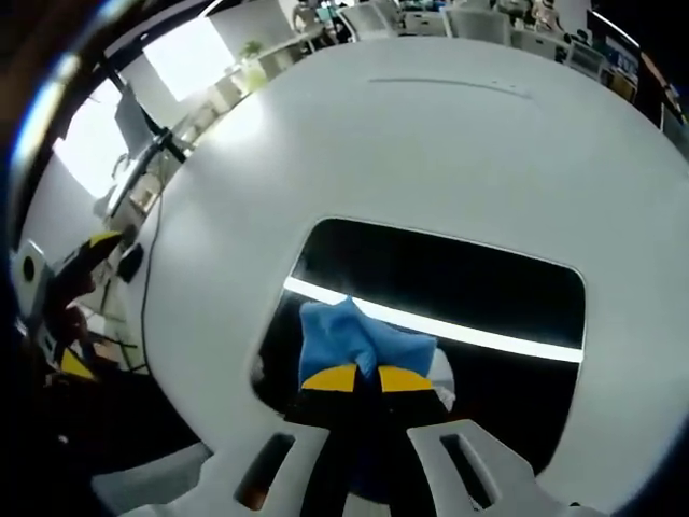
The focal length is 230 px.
Checking: how far is point (519, 130) from my camera right now? No need to be exact.
19 centimetres
Please report the distance between the lens and point (396, 102). No need to be exact.
26 centimetres
Could you estimate how far point (380, 150) is from the camera? No need to be exact.
22 centimetres
How far away does point (334, 256) sit from the point where this was shot? No need to be exact.
17 centimetres
Point (526, 245) closer than point (310, 140)? (yes/no)
Yes
What's the distance to point (205, 148) from the camera position? No need to be exact.
42 centimetres
